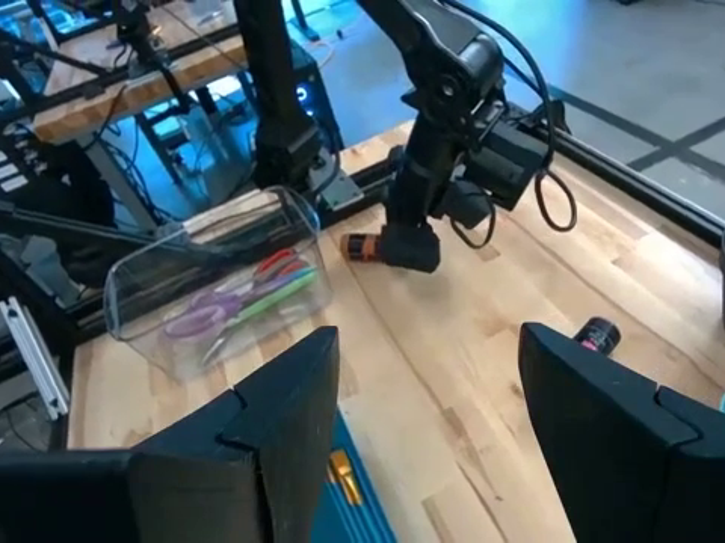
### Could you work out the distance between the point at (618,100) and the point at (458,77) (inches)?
90.1

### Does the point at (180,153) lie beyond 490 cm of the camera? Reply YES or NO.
NO.

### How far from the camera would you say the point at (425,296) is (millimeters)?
575

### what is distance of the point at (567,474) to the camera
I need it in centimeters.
8.4

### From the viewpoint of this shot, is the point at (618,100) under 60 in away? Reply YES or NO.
NO.

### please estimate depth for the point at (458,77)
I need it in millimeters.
406

